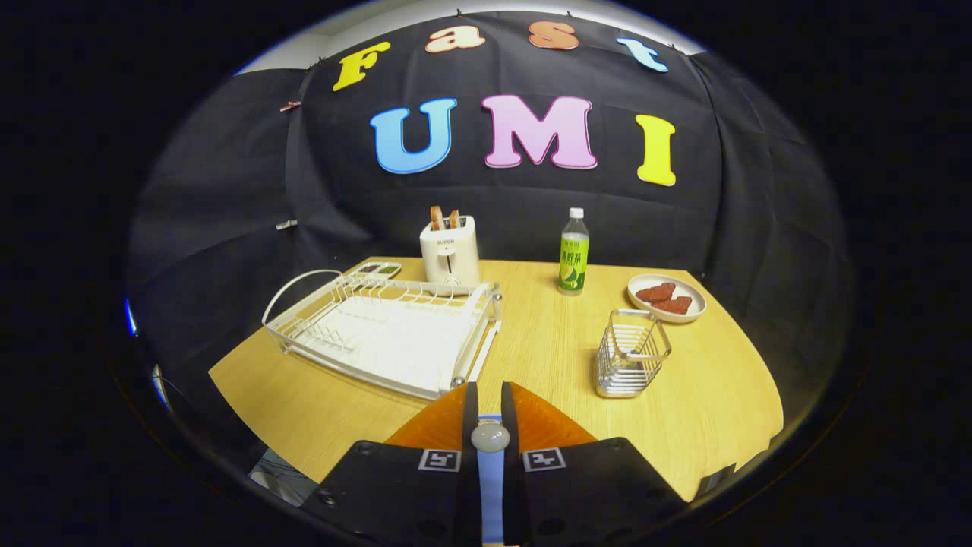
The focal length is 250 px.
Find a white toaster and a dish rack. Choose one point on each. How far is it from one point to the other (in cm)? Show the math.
White toaster: at (450, 251), depth ≈ 48.8 cm
Dish rack: at (392, 331), depth ≈ 43.5 cm
Difference in the image plane ≈ 20.5 cm
Depth difference = 48.8 - 43.5 = 5.3 cm
Distance = sqrt(difference in the image plane^2 + depth difference^2) = sqrt(20.5^2 + 5.3^2) = 21.2 cm
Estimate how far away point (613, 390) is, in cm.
26.8
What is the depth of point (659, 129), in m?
0.525
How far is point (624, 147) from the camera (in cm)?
58.8
